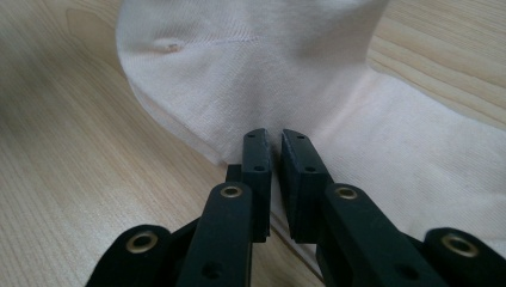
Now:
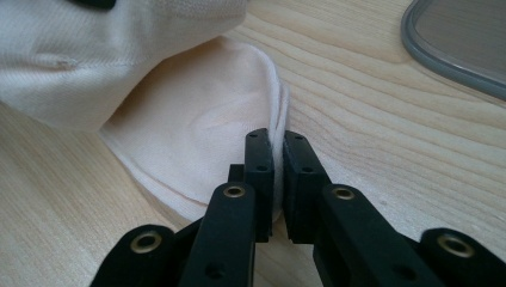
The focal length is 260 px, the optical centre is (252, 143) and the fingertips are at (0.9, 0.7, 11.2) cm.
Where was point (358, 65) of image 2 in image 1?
[497, 99]
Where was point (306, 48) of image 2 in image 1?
[430, 73]
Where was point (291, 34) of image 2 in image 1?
[410, 54]
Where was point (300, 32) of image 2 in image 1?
[420, 53]
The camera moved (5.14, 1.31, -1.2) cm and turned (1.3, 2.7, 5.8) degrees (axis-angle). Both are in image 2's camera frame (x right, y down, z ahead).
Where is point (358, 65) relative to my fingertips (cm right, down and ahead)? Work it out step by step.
In image 1: (497, 99)
Lens distortion: small
Without the rotation = (497, 99) rotated by (-1.3, -2.7, -5.8) degrees = (469, 84)
Parallax in x = 469 - 358 = 111 px
Pixels from centre = 469 - 252 = 217 px
Depth = (focal length * move right - pixels from centre * move ahead) / parallax = (260 * 5.14 - 217 * (-1.2)) / 111 = (1336.4 - (-260.4)) / 111 = 1596.8 / 111 = 14.4 cm
Right of the camera = (x - centre x) * depth / focal length = (358 - 252) * 14.4 / 260 = 5.9 cm
Down from the camera = (y - centre y) * depth / focal length = (65 - 143) * 14.4 / 260 = -4.3 cm
From the fingertips = (right, down, depth) - fingertips = (5.9, -4.3, 14.4) - (0.9, 0.7, 11.2) = (5.0, -5.0, 3.2) cm
Between the fingers? no
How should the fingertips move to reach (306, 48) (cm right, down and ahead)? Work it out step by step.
In image 1: (430, 73)
Lens distortion: small
Without the rotation = (430, 73) rotated by (-1.3, -2.7, -5.8) degrees = (404, 65)
Parallax in x = 404 - 306 = 98 px
Pixels from centre = 404 - 252 = 152 px
Depth = (focal length * move right - pixels from centre * move ahead) / parallax = (260 * 5.14 - 152 * (-1.2)) / 98 = (1336.4 - (-182.4)) / 98 = 1518.8 / 98 = 15.5 cm
Right of the camera = (x - centre x) * depth / focal length = (306 - 252) * 15.5 / 260 = 3.2 cm
Down from the camera = (y - centre y) * depth / focal length = (48 - 143) * 15.5 / 260 = -5.7 cm
From the fingertips = (right, down, depth) - fingertips = (3.2, -5.7, 15.5) - (0.9, 0.7, 11.2) = (2.3, -6.4, 4.3) cm
Between the fingers? no
